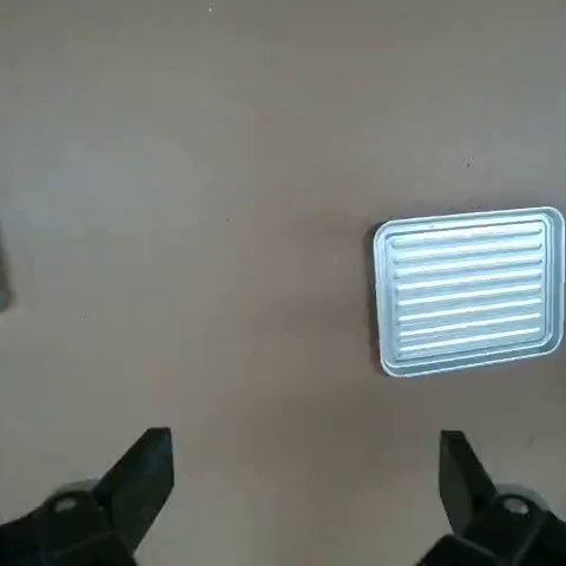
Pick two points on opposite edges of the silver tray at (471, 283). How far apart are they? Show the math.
True span ≈ 19.8 cm
Edges: (465, 213), (478, 365)
Span in pixels = √((478 − 465)² + (365 − 213)²) = 153 px
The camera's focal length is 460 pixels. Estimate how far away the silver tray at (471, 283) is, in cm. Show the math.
Distance from the camera = focal length × true span / span in pixels = 460 × 19.8 / 153 = 59.5 cm
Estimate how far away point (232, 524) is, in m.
0.59
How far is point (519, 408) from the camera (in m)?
0.64
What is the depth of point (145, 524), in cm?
12.1
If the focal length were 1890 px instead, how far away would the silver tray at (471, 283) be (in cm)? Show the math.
Distance from the camera = focal length × true span / span in pixels = 1890 × 19.8 / 153 = 244.6 cm
